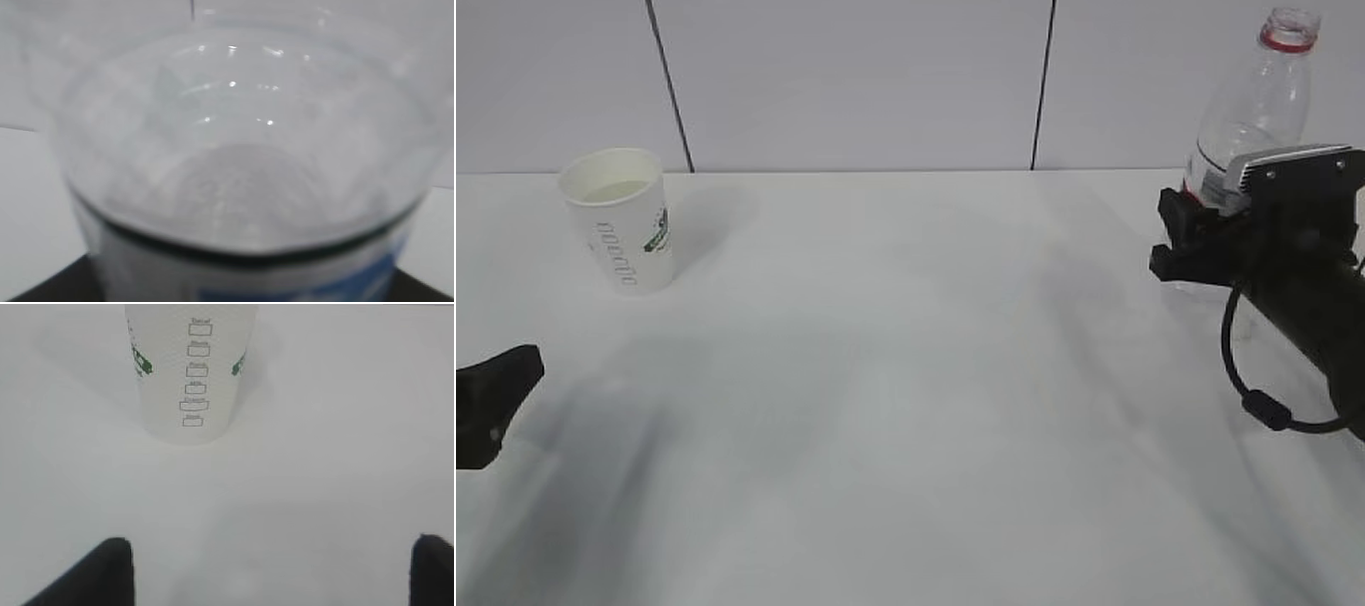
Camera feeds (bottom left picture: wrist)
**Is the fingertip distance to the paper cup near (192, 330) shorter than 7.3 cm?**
no

